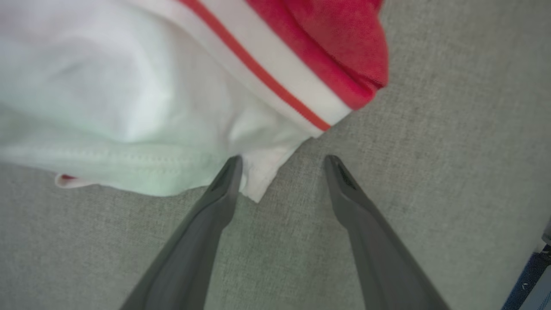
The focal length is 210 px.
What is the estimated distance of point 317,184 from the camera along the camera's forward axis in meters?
0.102

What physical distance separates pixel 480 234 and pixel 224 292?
0.144 m

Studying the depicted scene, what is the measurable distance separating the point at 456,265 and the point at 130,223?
0.592ft

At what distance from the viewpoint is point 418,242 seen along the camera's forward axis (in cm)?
10.9

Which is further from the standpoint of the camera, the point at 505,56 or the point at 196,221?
the point at 505,56

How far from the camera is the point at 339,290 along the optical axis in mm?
112

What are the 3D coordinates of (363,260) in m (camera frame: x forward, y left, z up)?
(0.065, -0.028, -0.035)

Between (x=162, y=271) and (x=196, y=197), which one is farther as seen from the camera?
(x=196, y=197)

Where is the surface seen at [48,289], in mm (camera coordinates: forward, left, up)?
(120, 141, -88)

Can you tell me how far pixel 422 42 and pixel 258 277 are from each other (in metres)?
0.141

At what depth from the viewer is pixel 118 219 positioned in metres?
0.109

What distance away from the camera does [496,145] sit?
102mm

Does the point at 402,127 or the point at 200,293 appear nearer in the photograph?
the point at 200,293

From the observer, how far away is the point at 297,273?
11.0 centimetres

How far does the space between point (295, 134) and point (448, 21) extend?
0.290 ft

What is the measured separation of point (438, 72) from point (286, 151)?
0.080m

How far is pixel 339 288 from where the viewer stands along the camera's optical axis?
11.2 cm

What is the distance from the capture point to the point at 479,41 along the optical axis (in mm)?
93

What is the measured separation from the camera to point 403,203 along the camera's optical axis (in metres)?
0.105

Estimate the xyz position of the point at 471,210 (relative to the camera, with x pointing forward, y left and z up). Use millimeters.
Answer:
(107, -105, -33)
